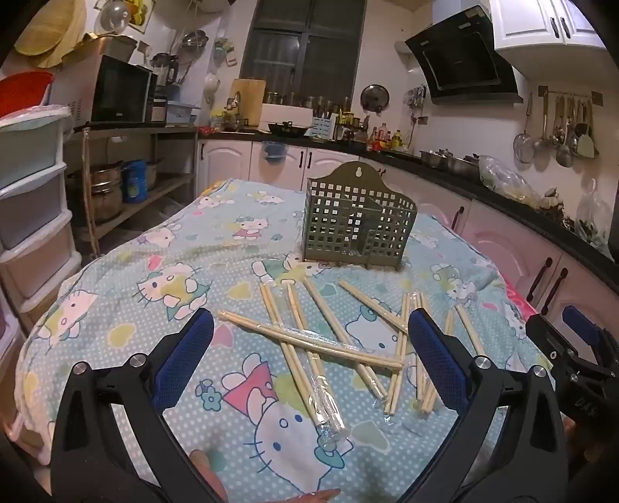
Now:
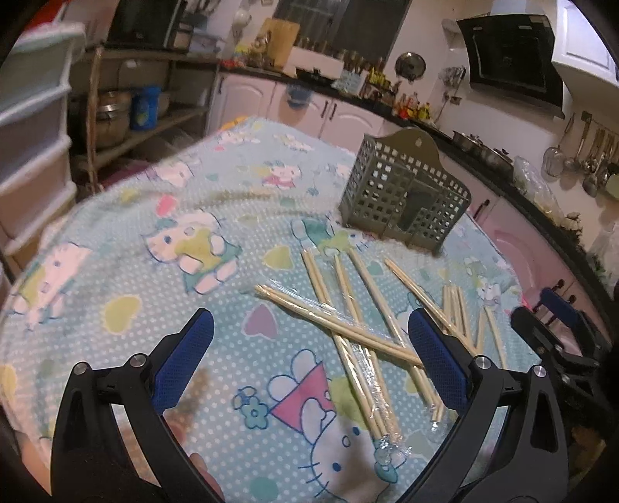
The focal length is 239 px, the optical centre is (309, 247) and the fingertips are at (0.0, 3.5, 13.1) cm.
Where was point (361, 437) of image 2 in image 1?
[302, 424]
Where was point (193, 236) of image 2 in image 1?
[173, 281]
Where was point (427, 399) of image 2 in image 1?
[376, 393]
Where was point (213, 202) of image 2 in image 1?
[190, 256]
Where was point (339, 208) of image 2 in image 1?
[300, 247]
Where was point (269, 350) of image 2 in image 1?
[226, 354]
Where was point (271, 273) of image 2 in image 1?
[233, 303]
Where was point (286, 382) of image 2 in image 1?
[237, 377]
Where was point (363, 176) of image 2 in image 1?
[307, 214]
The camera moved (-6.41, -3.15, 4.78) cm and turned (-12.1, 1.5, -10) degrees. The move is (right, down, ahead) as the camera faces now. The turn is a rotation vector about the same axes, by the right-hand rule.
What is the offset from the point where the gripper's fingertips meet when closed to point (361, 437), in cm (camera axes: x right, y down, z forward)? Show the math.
In image 1: (302, 424)
Lens distortion: too large to triangulate
Estimated depth ~ 12.1 cm
Right of the camera ~ 3.5 cm
Down from the camera ~ 13.0 cm
From the fingertips = (right, down, depth) - fingertips = (3.5, 13.0, 12.1) - (0.0, 3.5, 13.1) = (3.5, 9.5, -1.0) cm
Between the fingers? no
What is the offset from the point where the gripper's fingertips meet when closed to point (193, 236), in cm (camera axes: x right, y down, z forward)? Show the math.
In image 1: (173, 281)
Lens distortion: too large to triangulate
Estimated depth ~ 20.5 cm
Right of the camera ~ -10.9 cm
Down from the camera ~ -1.0 cm
From the fingertips = (right, down, depth) - fingertips = (-10.9, -1.0, 20.5) - (0.0, 3.5, 13.1) = (-10.9, -4.5, 7.4) cm
Between the fingers? no
